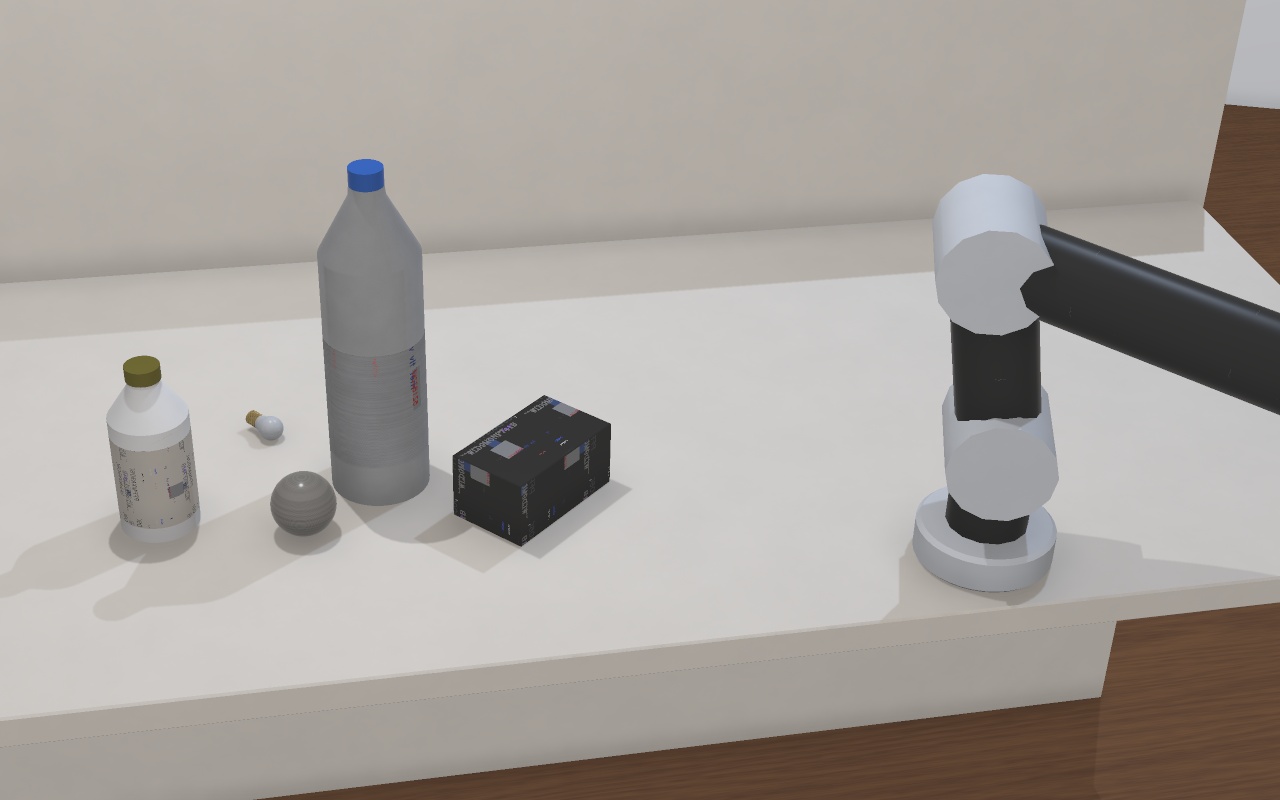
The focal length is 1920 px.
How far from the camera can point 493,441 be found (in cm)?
168.6

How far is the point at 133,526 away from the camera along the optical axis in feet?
5.409

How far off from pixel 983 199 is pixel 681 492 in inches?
16.11

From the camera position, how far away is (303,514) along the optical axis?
1633 millimetres

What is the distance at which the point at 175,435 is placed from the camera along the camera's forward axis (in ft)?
5.281

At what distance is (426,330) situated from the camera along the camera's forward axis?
1971mm

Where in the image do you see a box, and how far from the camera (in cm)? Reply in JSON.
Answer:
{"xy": [531, 469], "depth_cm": 165.2}

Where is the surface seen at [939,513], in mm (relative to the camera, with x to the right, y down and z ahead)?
(260, 98, 1665)

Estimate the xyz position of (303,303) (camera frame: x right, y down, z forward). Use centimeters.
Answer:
(-35.2, -10.1, 201.0)

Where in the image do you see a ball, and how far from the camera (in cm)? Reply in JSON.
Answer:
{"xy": [303, 503], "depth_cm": 163.2}

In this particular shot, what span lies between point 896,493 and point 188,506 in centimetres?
63.0

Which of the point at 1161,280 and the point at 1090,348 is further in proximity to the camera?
the point at 1090,348

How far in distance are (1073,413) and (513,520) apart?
0.583m

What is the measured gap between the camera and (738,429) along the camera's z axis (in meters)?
1.832

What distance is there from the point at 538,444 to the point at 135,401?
34.4 cm

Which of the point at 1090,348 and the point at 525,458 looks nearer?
the point at 525,458

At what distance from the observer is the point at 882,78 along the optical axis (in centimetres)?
211.0

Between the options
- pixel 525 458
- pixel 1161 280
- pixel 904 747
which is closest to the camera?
pixel 1161 280

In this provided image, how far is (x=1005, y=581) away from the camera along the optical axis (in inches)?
63.79
